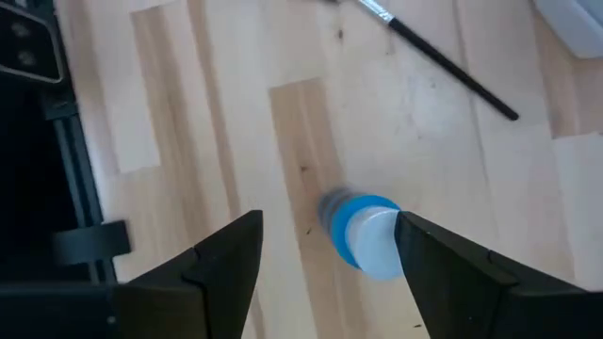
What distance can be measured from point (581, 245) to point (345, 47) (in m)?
0.204

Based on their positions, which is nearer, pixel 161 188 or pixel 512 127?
pixel 512 127

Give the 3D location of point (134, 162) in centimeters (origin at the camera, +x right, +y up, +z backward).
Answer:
(-12.3, 0.6, -22.4)

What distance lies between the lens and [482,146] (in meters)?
0.202

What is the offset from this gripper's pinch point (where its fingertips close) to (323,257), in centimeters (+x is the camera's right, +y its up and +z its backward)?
(0.5, -4.3, -10.6)

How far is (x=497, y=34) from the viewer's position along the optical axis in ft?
0.646

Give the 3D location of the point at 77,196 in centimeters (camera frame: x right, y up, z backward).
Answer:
(-16.9, -1.9, -22.9)

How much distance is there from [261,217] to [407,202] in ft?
0.436

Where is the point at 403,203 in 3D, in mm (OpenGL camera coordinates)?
(70, -23, -209)

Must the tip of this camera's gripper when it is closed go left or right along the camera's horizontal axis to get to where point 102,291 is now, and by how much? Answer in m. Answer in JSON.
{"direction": "left", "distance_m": 0.034}

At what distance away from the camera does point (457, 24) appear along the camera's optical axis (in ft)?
0.653

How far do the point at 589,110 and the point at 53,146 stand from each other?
37.3cm

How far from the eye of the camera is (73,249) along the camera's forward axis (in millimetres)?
221

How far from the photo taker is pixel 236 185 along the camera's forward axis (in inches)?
8.58

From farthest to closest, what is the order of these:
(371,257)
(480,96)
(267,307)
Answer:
(267,307) > (480,96) > (371,257)

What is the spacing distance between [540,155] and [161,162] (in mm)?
259

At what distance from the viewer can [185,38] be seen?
216 mm

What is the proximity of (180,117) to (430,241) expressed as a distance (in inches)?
7.56

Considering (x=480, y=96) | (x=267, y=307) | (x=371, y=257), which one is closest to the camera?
(x=371, y=257)

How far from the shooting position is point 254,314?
22.2cm

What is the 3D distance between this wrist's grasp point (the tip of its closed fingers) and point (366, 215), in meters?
0.020

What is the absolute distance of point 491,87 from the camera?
0.653 ft

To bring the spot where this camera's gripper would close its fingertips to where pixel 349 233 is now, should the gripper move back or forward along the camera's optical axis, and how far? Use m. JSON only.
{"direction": "forward", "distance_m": 0.019}

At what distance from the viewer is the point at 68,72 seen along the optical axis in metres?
0.223

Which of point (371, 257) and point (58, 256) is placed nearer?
point (371, 257)

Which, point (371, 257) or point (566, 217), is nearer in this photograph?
point (371, 257)

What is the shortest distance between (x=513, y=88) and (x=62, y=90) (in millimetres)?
312
